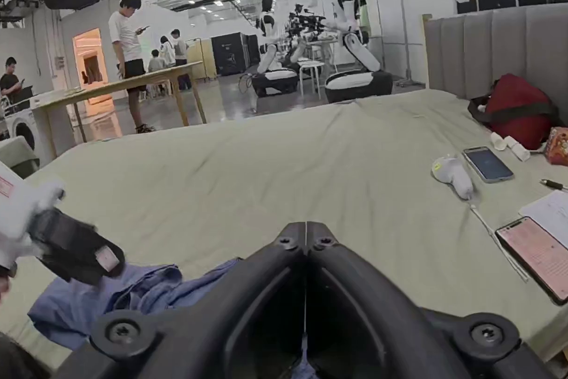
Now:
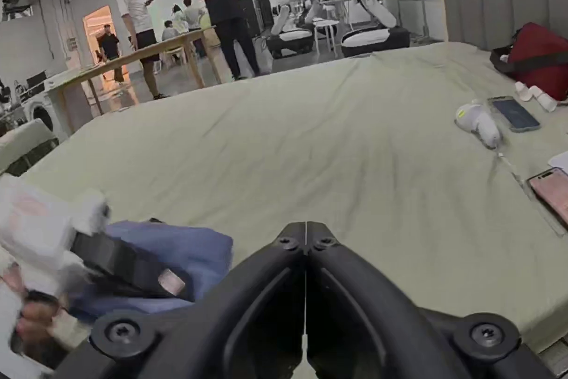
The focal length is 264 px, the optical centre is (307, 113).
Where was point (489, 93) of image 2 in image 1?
[465, 144]
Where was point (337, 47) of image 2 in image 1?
[321, 89]
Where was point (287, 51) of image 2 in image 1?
[271, 90]
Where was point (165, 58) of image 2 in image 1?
[151, 89]
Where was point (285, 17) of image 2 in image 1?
[272, 55]
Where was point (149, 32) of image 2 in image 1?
[138, 61]
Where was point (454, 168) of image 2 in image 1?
[428, 219]
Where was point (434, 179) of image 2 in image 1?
[409, 229]
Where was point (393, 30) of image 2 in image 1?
[376, 73]
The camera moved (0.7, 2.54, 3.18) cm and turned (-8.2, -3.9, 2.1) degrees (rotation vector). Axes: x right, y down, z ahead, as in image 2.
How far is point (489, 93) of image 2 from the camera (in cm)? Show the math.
Same point in image 1: (465, 144)
Lens distortion: too large to triangulate
Depth ≈ 54.4 cm
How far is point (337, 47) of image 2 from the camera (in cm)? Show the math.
Same point in image 1: (321, 89)
Lens distortion: small
Corrected for the turn = (321, 89) rotated by (8.2, 3.9, -2.1) degrees = (338, 49)
Shift in y = 49 − 47 = 2 px, too small to triangulate
Depth ≈ 358.7 cm
